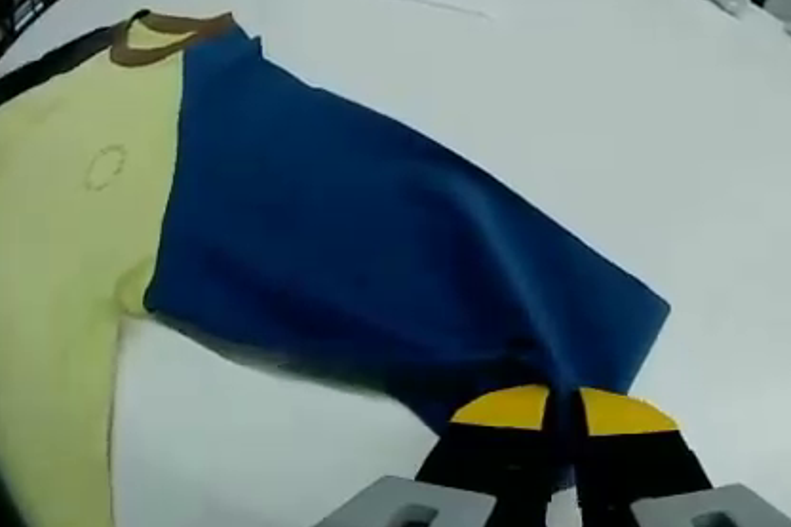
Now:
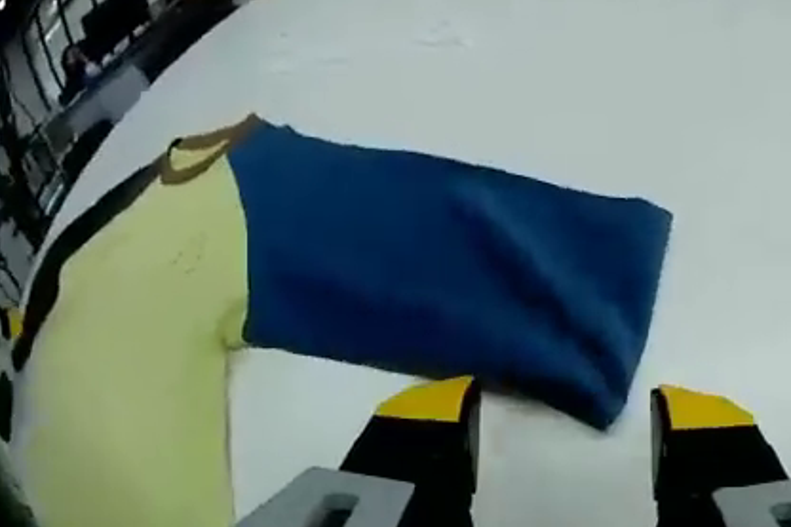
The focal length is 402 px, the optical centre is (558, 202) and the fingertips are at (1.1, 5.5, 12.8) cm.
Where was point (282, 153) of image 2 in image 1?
[243, 71]
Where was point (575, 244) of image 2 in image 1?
[567, 304]
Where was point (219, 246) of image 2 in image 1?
[142, 163]
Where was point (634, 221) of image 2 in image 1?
[632, 302]
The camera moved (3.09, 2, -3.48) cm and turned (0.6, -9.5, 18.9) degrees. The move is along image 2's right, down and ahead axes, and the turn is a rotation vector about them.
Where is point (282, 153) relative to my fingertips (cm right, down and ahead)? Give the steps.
Match in image 1: (243, 71)
Lens distortion: too large to triangulate
Depth by eye ≈ 23.9 cm
Right of the camera ≈ -19.9 cm
Down from the camera ≈ -3.6 cm
From the fingertips = (right, down, depth) − fingertips = (-19.9, -3.6, 23.9) − (1.1, 5.5, 12.8) = (-21.0, -9.1, 11.1) cm
Is that point where the fingertips would close? no
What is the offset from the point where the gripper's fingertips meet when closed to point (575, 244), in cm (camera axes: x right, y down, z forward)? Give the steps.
Match in image 1: (567, 304)
Lens distortion: small
Corrected for the turn = (567, 304) rotated by (-0.6, 9.5, -18.9) degrees = (668, 291)
Shift in x = 668 − 575 = 93 px
Pixels from centre = 668 − 558 = 110 px
Depth = (focal length × move right − pixels from centre × move ahead) / shift = (402 × 3.09 − 110 × (-3.48)) / 93 = (1242.18 − (-382.8)) / 93 = 1624.98 / 93 = 17.5 cm
Right of the camera = (x − centre x) × depth / focal length = (575 − 558) × 17.5 / 402 = 0.7 cm
Down from the camera = (y − centre y) × depth / focal length = (244 − 202) × 17.5 / 402 = 1.8 cm
From the fingertips = (right, down, depth) − fingertips = (0.7, 1.8, 17.5) − (1.1, 5.5, 12.8) = (-0.4, -3.7, 4.7) cm
Is that point where the fingertips would close? no
